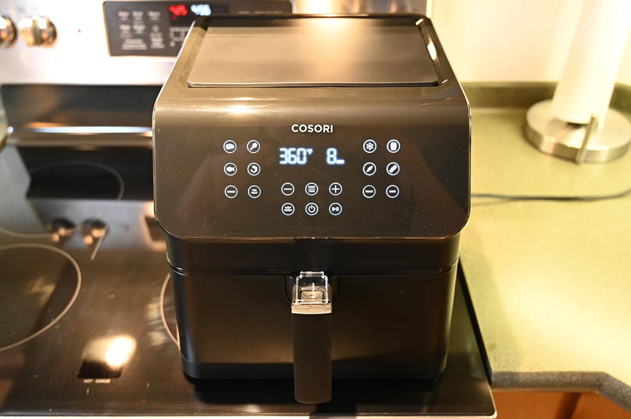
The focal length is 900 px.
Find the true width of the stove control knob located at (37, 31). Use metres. 0.052 meters
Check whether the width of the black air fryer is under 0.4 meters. yep
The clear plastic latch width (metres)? 0.033 meters
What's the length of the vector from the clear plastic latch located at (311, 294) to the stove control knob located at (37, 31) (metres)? 0.592 meters
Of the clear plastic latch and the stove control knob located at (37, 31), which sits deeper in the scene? the stove control knob
